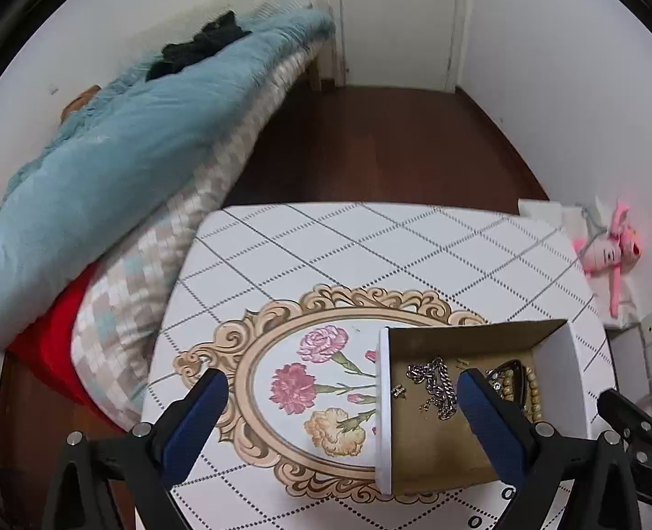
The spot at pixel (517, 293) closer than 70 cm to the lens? Yes.
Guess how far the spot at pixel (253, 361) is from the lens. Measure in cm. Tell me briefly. Roughly 25.4 cm from the viewpoint.
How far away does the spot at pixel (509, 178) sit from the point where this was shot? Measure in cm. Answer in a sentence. The depth is 109.4 cm.
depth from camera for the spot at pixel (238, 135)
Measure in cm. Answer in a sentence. It's roughly 54.7 cm from the lens.
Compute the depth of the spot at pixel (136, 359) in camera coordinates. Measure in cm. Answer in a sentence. The depth is 28.0 cm.
